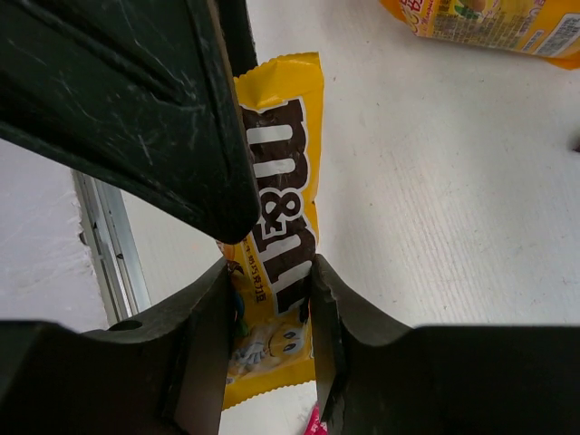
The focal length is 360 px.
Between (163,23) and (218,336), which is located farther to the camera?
(218,336)

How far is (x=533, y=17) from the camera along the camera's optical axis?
18.2 cm

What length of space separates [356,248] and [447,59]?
0.145 metres

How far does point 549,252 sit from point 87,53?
0.877ft

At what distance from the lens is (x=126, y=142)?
74 mm

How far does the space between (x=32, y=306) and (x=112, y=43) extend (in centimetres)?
35.2

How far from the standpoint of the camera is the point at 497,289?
23.5 centimetres

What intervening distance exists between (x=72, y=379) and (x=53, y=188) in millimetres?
341

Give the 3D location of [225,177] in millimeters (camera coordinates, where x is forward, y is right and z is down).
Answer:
(80, -15, -10)

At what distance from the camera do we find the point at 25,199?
1.080 feet

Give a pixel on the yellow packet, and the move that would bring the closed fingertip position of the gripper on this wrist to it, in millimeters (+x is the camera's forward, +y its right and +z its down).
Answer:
(284,136), offset (-28, 4, -46)

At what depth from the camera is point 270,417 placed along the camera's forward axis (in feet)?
0.897

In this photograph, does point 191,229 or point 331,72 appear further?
point 191,229

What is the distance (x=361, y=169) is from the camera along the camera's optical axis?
0.843 feet

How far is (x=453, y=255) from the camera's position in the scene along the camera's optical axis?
24.2cm

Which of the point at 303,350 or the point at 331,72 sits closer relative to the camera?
the point at 303,350

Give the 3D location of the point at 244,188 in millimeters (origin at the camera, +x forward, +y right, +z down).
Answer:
(82, -11, -8)

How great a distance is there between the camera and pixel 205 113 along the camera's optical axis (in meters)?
0.073
